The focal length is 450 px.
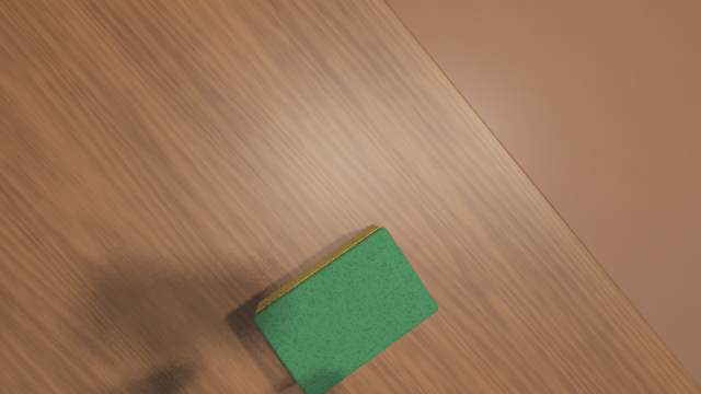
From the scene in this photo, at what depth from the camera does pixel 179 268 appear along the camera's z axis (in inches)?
10.92

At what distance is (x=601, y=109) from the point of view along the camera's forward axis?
0.965 m

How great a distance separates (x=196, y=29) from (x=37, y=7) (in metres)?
0.092

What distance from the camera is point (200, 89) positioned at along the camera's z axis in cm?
28.0

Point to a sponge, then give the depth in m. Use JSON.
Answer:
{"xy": [344, 310], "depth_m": 0.254}

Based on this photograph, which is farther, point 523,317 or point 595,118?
point 595,118

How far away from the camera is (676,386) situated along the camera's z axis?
31.8 centimetres

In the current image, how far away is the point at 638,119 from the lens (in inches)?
38.38

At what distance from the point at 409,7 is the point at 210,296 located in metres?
0.805

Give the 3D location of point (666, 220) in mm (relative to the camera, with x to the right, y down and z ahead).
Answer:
(692, 52, 981)

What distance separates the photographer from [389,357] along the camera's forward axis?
0.961 feet

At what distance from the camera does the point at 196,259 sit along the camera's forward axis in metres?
0.279

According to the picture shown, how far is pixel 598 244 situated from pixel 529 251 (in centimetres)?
77.7

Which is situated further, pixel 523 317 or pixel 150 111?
pixel 523 317

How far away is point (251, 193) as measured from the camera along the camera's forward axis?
11.14 inches

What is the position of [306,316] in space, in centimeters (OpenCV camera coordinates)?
(-2.5, 6.7, 25.1)

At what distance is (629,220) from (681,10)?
0.481m
